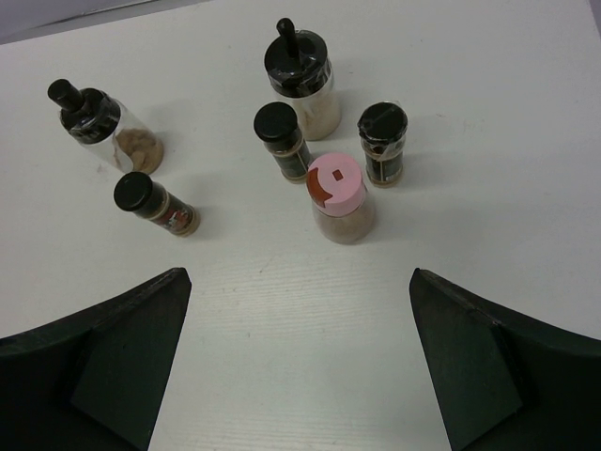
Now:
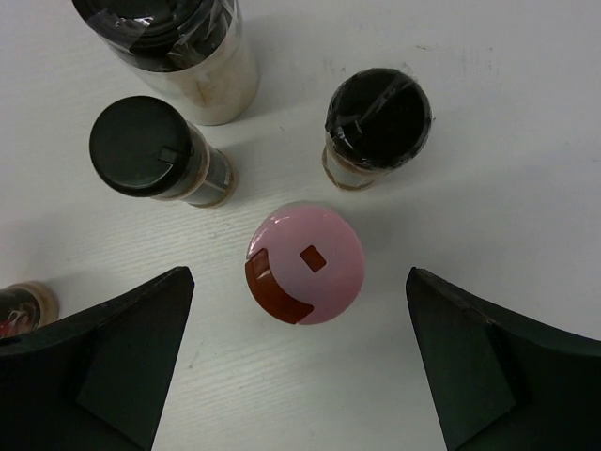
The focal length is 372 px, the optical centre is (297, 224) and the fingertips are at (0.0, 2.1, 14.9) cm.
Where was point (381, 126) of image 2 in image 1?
[381, 124]
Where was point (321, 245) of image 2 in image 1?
[342, 169]
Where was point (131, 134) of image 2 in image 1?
[272, 115]
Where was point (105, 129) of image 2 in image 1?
[262, 112]
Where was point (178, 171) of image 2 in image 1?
[288, 134]
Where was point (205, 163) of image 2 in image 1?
[300, 142]
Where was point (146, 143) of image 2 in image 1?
[278, 119]
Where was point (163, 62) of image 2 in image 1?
[293, 92]
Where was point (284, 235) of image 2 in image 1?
[326, 162]
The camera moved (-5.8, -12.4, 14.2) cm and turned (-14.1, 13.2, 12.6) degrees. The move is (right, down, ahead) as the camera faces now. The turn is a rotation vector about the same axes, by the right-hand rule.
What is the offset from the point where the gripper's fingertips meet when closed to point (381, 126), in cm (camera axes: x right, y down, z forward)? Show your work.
Match in image 1: (381, 124)
Lens distortion: small
Corrected for the turn = (381, 124) rotated by (14.1, -13.2, -12.6) degrees = (262, 12)
Disparity in x = 262 − 381 = -119 px
Pixels from centre = 262 − 297 = -35 px
Depth = (focal length × move right − pixels from centre × move ahead) ÷ disparity = (372 × (-5.8) − (-35) × 14.2) ÷ (-119) = (-2157.6 − (-497)) ÷ (-119) = -1660.6 ÷ (-119) = 14.0 cm
Right of the camera = (x − centre x) × depth ÷ focal length = (381 − 297) × 14.0 ÷ 372 = 3.2 cm
Down from the camera = (y − centre y) × depth ÷ focal length = (126 − 224) × 14.0 ÷ 372 = -3.7 cm
Offset = (right, down, depth) − fingertips = (3.2, -3.7, 14.0) − (0.0, 2.1, 14.9) = (3.2, -5.8, -0.9) cm
Would the fingertips close on that exact spot? no
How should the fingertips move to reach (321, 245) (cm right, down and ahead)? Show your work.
Match in image 1: (342, 169)
Lens distortion: small
Corrected for the turn = (342, 169) rotated by (14.1, -13.2, -12.6) degrees = (232, 70)
Disparity in y = 70 − 245 = -175 px
Pixels from centre = 70 − 224 = -154 px
Depth = (focal length × move down − pixels from centre × move ahead) ÷ disparity = (372 × (-12.4) − (-154) × 14.2) ÷ (-175) = (-4612.8 − (-2186.8)) ÷ (-175) = -2426 ÷ (-175) = 13.9 cm
Right of the camera = (x − centre x) × depth ÷ focal length = (321 − 297) × 13.9 ÷ 372 = 0.9 cm
Down from the camera = (y − centre y) × depth ÷ focal length = (245 − 224) × 13.9 ÷ 372 = 0.8 cm
Offset = (right, down, depth) − fingertips = (0.9, 0.8, 13.9) − (0.0, 2.1, 14.9) = (0.9, -1.3, -1.0) cm
Would the fingertips close on that exact spot? maybe
